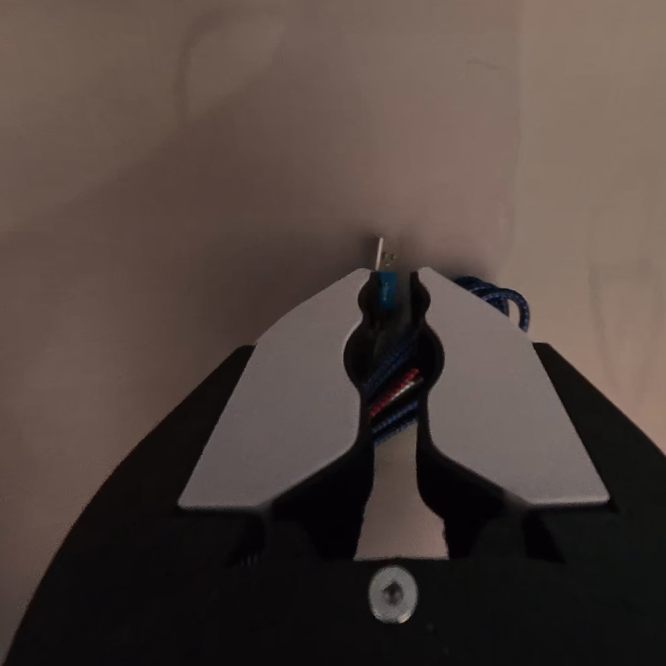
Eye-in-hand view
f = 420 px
what depth is the table at pixel [660, 122] at
[m]
=> 0.144
what depth is the point at [233, 478] at
[m]
=> 0.073
what depth is the point at [209, 410] at
[m]
=> 0.086
what depth is the point at [48, 508] at
[m]
=> 0.195
what depth is the point at [276, 253] at
[m]
=> 0.174
what depth is the point at [395, 509] at
[m]
=> 0.172
